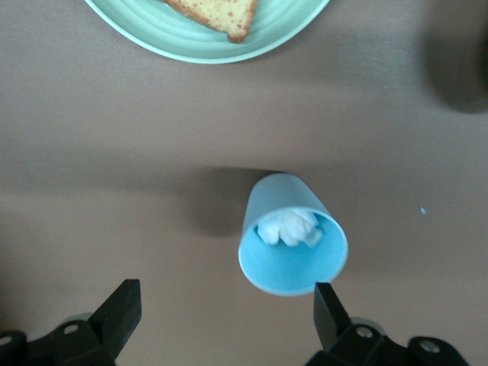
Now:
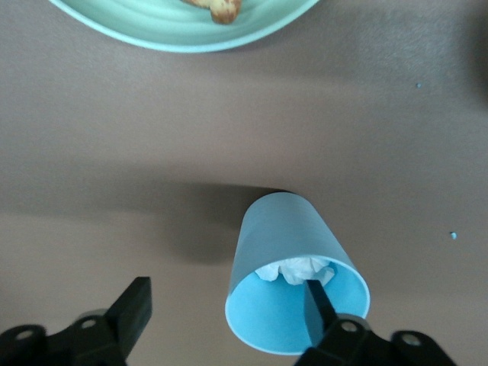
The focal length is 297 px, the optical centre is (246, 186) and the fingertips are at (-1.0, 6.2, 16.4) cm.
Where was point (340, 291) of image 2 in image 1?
[326, 250]
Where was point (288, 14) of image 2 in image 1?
[284, 35]
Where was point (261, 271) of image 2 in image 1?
[264, 234]
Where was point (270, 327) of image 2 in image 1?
[274, 277]
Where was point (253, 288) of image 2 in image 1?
[259, 250]
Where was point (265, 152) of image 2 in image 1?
[267, 141]
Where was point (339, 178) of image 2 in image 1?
[327, 161]
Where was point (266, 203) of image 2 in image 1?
[268, 181]
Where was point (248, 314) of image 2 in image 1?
[257, 266]
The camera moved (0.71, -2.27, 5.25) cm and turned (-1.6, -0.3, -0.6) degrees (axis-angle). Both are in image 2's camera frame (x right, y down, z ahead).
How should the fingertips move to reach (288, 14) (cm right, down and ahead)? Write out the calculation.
In image 1: (284, 35)
Lens distortion: small
With the camera's turn undone = (284, 35) rotated by (1.6, 0.3, 0.6) degrees = (288, 25)
Shift in y = 25 - 14 = 11 px
Pixels from centre = 25 - 186 = -161 px
Depth = (focal length * move down - pixels from centre * move ahead) / shift = (297 * (-2.27) - (-161) * 5.25) / 11 = (-674.19 - (-845.25)) / 11 = 171.06 / 11 = 15.6 cm
Right of the camera = (x - centre x) * depth / focal length = (288 - 246) * 15.6 / 297 = 2.2 cm
Down from the camera = (y - centre y) * depth / focal length = (14 - 186) * 15.6 / 297 = -9.0 cm
Offset = (right, down, depth) - fingertips = (2.2, -9.0, 15.6) - (-1.0, 6.2, 16.4) = (3.2, -15.2, -0.8) cm
Between the fingers? no
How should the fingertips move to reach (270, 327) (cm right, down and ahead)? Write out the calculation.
In image 1: (274, 277)
Lens distortion: small
With the camera's turn undone = (274, 277) rotated by (1.6, 0.3, 0.6) degrees = (274, 268)
Shift in y = 268 - 327 = -59 px
Pixels from centre = 268 - 186 = 82 px
Depth = (focal length * move down - pixels from centre * move ahead) / shift = (297 * (-2.27) - 82 * 5.25) / (-59) = (-674.19 - 430.5) / (-59) = -1104.69 / (-59) = 18.7 cm
Right of the camera = (x - centre x) * depth / focal length = (270 - 246) * 18.7 / 297 = 1.5 cm
Down from the camera = (y - centre y) * depth / focal length = (327 - 186) * 18.7 / 297 = 8.9 cm
Offset = (right, down, depth) - fingertips = (1.5, 8.9, 18.7) - (-1.0, 6.2, 16.4) = (2.5, 2.7, 2.3) cm
Between the fingers? no
